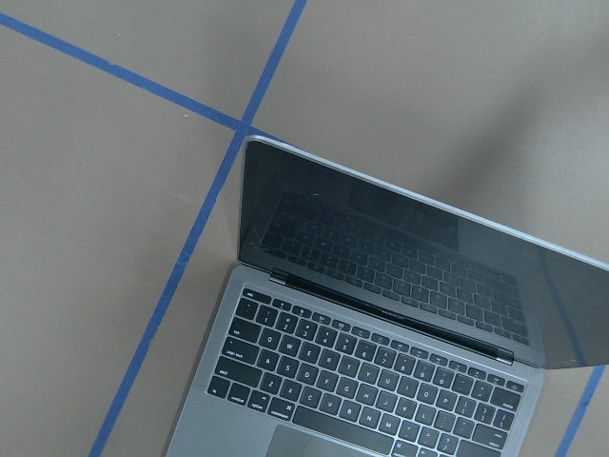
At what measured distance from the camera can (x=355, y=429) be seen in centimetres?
40.4

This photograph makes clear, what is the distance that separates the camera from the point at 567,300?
0.27 m

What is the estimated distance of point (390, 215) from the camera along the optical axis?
23.6 cm

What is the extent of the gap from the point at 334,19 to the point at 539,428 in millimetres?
431

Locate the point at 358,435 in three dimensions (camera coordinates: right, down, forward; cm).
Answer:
(4.9, 18.8, 40.4)

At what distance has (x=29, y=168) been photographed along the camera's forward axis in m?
0.40

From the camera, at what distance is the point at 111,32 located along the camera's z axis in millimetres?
404

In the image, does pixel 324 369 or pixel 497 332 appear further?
pixel 324 369

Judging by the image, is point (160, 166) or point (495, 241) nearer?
point (495, 241)

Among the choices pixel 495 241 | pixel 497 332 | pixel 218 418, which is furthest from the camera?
pixel 218 418

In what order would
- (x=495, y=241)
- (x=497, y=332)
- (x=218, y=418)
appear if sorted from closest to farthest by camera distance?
(x=495, y=241) < (x=497, y=332) < (x=218, y=418)

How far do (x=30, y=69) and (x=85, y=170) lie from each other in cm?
10.5

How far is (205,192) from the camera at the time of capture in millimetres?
407

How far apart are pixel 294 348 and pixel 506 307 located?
0.609 ft

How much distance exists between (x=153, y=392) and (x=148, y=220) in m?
0.16

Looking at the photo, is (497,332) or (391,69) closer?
(497,332)

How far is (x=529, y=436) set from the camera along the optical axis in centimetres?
41.7

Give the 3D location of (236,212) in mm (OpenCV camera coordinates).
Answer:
(-63, -16, 408)

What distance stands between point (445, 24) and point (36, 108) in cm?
38.6

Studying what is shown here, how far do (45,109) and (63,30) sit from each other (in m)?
0.07

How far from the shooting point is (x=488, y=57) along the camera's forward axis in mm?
415

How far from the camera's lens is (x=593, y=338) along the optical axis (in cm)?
30.8

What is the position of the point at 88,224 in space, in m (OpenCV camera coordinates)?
(-0.198, -0.006, 0.403)
